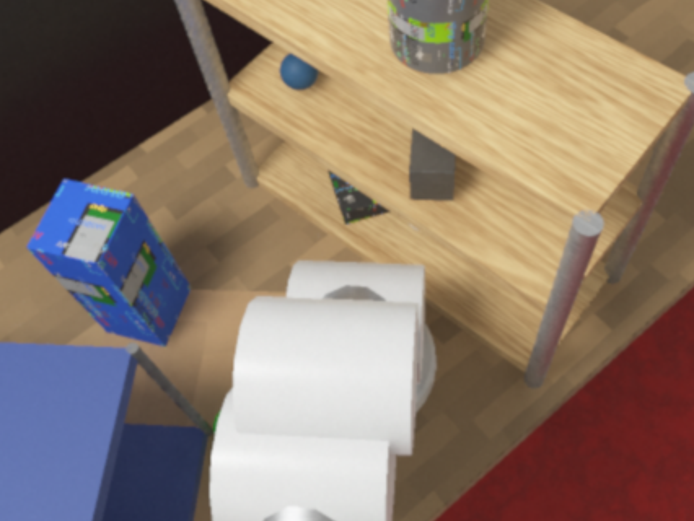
Question: Please report the distance between the lens and the ball at (x=297, y=72). In centimetres, please.
Answer: 76.1 centimeters

Question: the depth at pixel (x=492, y=147) in centimetres?
Answer: 55.6 centimeters

Question: What is the distance between the box at (x=111, y=261) and pixel (x=452, y=298), measured point to point in centimetres?
Answer: 34.8 centimeters

Question: Which is more close to camera, the box at (x=111, y=261) or pixel (x=116, y=432)?
Answer: pixel (x=116, y=432)

Question: Guess how far pixel (x=183, y=245) is from the lens. In centimetres, please.
Answer: 91.7 centimeters

Question: What distance separates pixel (x=452, y=298) from the camera in centimetres?
Answer: 83.6 centimeters

Question: Depth difference? pixel (x=554, y=427) vs. pixel (x=292, y=433). In centimetres, please.
Answer: 117.2 centimeters

Question: Where along the depth axis is pixel (x=673, y=160), counting from the camera in centimetres?
Answer: 63.6 centimeters

